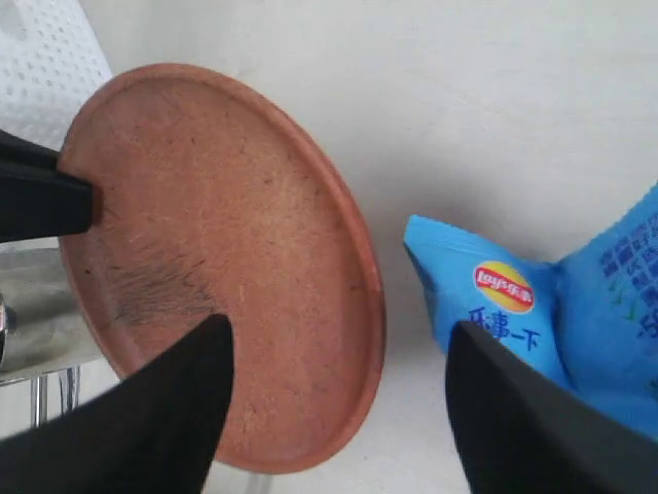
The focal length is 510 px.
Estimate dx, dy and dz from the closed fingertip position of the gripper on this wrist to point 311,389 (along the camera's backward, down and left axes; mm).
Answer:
(-43, 19, 7)

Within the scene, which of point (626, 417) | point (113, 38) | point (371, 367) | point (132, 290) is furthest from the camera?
point (113, 38)

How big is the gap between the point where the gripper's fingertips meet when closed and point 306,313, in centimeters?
4.3

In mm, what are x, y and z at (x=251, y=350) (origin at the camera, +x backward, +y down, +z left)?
(-177, 43, 27)

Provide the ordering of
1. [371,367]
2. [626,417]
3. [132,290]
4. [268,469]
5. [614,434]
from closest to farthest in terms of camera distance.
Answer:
[614,434] → [626,417] → [371,367] → [268,469] → [132,290]

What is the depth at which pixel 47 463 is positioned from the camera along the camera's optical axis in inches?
2.25

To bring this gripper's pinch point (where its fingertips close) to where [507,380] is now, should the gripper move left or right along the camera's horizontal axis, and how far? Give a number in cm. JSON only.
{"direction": "right", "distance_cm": 2.9}

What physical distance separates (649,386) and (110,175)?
18.2cm

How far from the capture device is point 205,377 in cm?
9.7

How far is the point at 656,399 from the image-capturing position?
12.1cm

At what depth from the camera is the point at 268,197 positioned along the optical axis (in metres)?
0.160

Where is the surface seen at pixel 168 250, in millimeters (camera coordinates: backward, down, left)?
(-191, 9, 60)

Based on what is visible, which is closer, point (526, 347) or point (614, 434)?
point (614, 434)

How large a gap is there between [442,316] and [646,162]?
9.2 cm

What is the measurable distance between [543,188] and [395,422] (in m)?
0.117

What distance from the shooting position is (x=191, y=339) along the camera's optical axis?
3.99 inches

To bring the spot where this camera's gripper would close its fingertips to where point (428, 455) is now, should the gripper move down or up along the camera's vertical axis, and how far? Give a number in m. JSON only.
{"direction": "down", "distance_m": 0.063}

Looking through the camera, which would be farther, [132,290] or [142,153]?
[132,290]

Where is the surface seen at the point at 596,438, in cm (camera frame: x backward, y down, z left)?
(-7.0, 2.9, -3.7)

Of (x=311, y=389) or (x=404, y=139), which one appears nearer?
(x=311, y=389)

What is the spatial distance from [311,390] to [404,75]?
0.449 ft

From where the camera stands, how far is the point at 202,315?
189mm

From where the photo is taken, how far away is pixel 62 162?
0.197 metres

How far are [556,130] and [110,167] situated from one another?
0.167 meters

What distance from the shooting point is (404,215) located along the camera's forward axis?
0.221 m

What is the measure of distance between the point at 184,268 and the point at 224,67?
0.419 feet

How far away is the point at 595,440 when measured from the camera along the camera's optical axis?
69 mm
